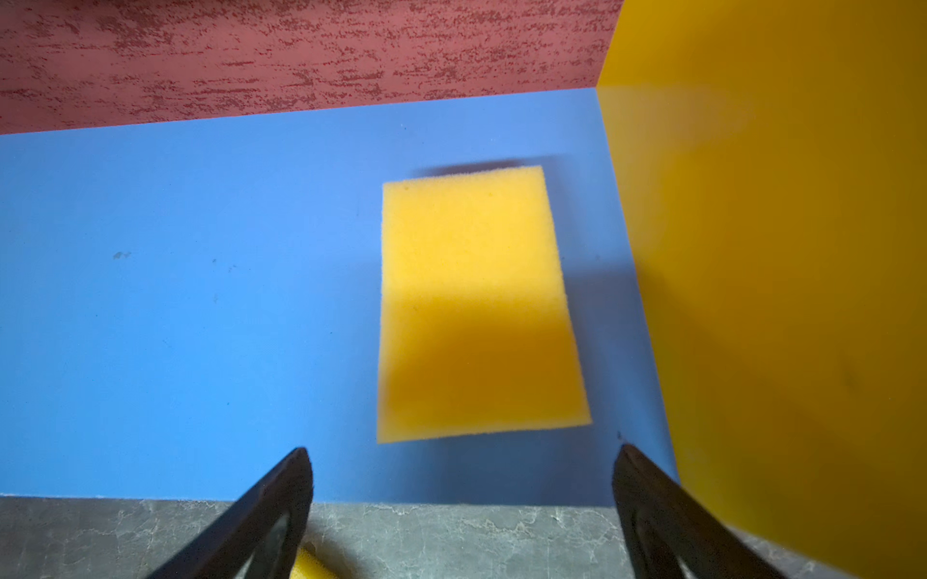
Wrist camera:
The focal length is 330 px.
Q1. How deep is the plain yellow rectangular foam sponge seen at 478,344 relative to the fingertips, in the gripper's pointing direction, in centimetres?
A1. 3.2cm more.

